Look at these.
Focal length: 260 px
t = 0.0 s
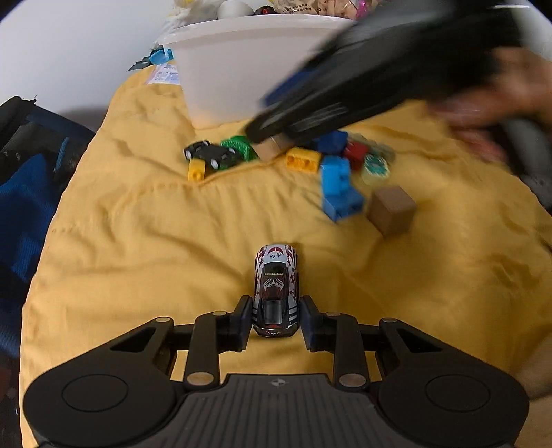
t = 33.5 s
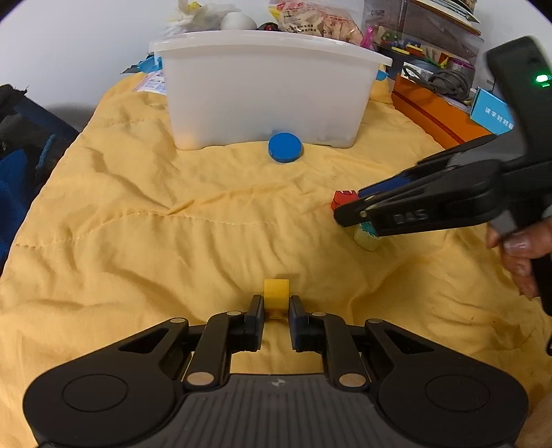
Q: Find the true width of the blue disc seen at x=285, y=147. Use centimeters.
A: 4.1cm
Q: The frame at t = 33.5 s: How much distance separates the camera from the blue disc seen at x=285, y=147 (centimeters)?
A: 28.1cm
